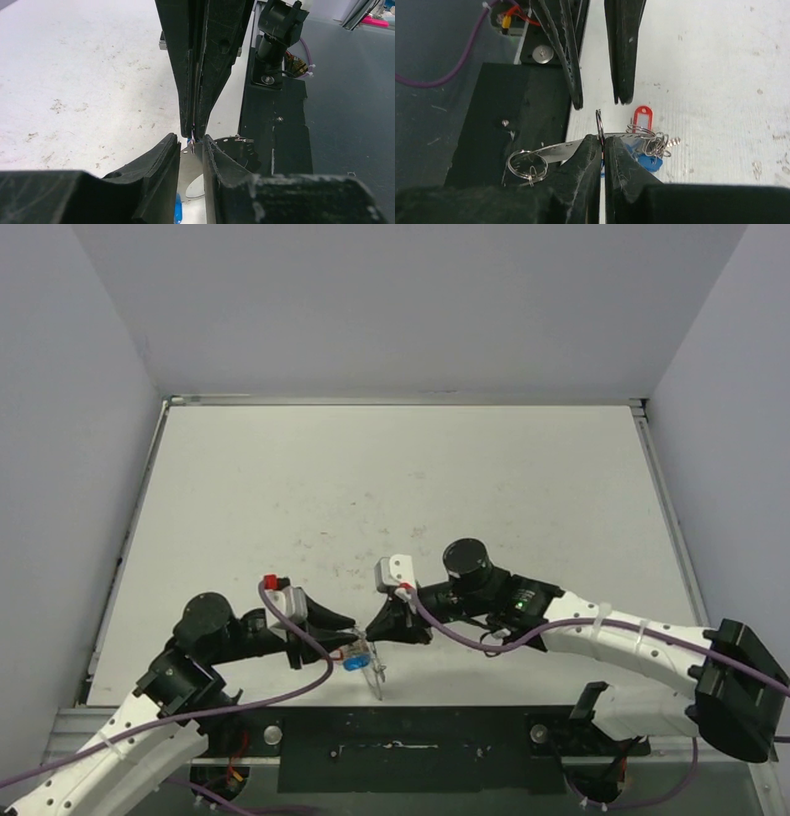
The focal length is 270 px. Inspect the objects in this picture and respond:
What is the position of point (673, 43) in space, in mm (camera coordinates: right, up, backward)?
(115, 96, -369)

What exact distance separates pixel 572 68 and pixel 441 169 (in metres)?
0.289

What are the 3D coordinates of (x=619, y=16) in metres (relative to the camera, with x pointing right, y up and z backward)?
(0.012, 0.042, -0.116)

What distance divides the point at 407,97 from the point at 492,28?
153 mm

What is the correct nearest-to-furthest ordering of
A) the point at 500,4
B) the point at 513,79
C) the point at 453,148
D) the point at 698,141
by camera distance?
the point at 698,141 → the point at 453,148 → the point at 513,79 → the point at 500,4

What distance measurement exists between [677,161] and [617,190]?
25.2 centimetres

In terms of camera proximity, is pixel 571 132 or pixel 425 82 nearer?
pixel 571 132

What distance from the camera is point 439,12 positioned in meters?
0.437

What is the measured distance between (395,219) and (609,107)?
314mm

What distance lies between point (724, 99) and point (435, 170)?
37.0 cm

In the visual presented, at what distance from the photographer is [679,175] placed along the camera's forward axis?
0.301 meters

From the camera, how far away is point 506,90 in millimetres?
369

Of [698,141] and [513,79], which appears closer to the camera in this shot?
[698,141]

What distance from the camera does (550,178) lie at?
89 mm

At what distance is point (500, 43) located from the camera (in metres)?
0.401

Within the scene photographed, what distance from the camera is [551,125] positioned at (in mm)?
342

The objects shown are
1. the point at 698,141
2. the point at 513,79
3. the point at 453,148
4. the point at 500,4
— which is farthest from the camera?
the point at 500,4

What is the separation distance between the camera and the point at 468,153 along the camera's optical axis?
13.39 inches

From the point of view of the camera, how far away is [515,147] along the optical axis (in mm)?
336

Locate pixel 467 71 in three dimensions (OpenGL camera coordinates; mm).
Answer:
(-178, 57, -389)

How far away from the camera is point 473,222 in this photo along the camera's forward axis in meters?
0.032

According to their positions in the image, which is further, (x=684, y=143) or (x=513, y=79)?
(x=513, y=79)

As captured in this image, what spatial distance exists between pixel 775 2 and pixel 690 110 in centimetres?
22.6
